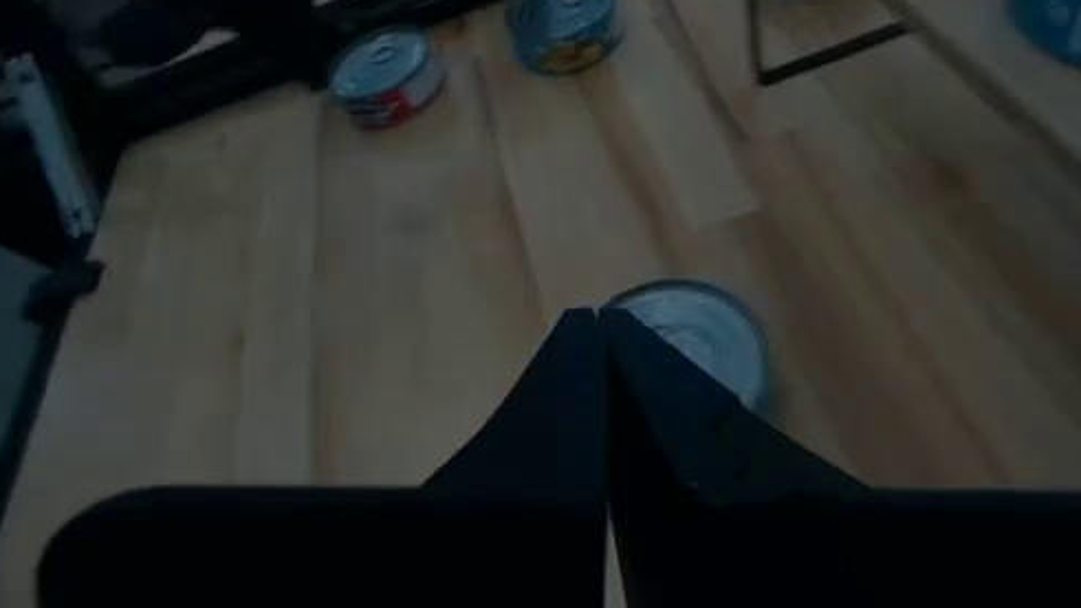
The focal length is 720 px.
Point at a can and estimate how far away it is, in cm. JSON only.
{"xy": [562, 16], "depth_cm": 51.9}
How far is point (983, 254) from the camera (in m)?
0.339
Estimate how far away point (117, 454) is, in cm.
41.5
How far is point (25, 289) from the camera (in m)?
0.550
